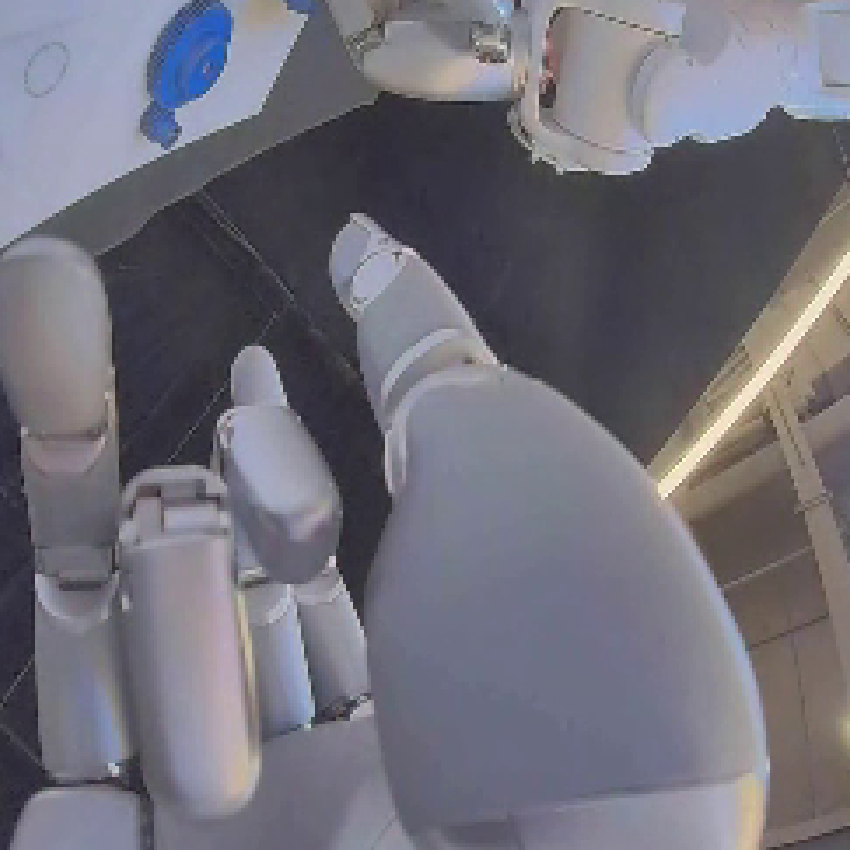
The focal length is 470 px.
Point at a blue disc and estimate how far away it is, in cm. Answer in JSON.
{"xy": [190, 50], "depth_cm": 21.6}
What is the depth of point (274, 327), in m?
0.87
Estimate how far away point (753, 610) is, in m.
2.35
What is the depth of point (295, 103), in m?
0.47
